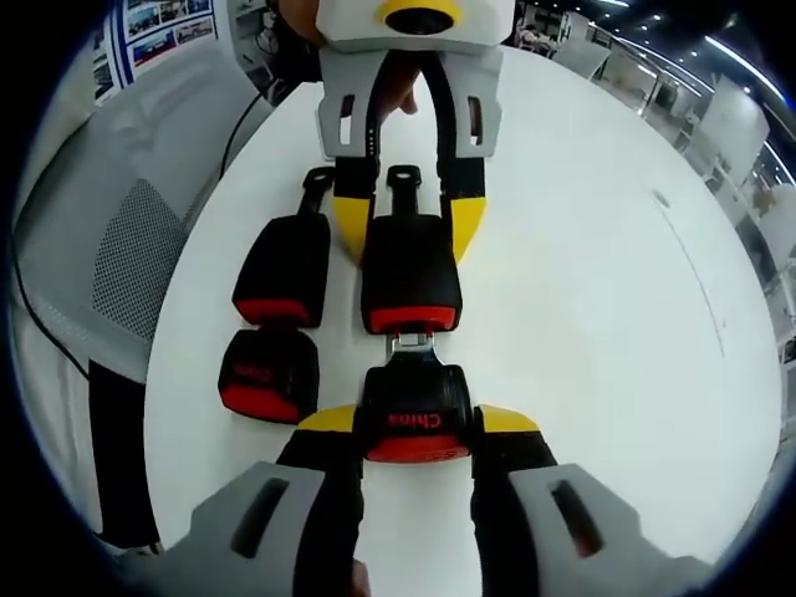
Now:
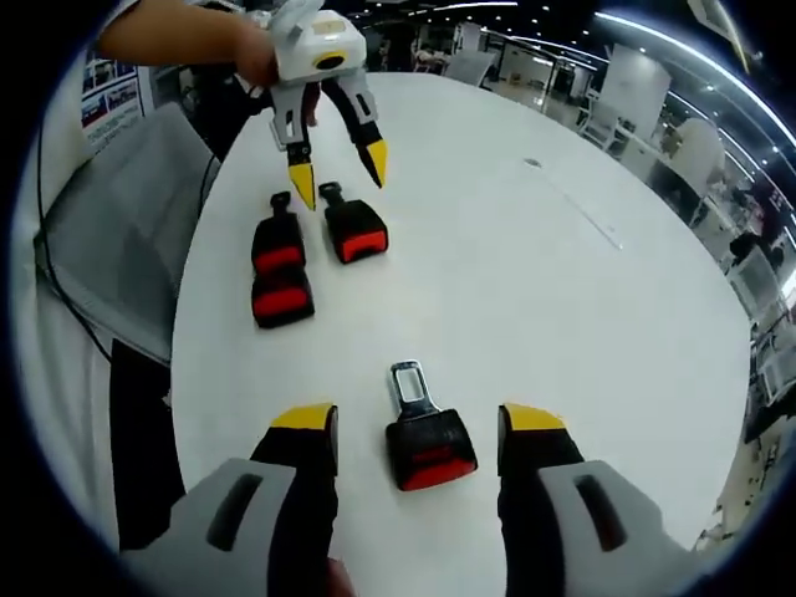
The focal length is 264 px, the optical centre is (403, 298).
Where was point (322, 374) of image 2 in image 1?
hidden
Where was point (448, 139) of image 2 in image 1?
[574, 137]
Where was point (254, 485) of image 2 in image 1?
on the gripper
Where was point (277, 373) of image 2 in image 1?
hidden
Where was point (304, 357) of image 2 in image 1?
hidden
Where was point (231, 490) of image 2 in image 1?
on the gripper
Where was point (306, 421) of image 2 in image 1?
on the gripper
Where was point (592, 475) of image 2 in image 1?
on the gripper
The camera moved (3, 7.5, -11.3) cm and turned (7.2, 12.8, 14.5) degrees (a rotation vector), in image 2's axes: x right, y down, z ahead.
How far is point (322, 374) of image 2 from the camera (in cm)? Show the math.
In image 1: hidden, so can't triangulate
Depth ~ 18.4 cm
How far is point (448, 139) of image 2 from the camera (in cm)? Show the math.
In image 1: (574, 137)
Lens distortion: too large to triangulate
Depth ~ 46.0 cm
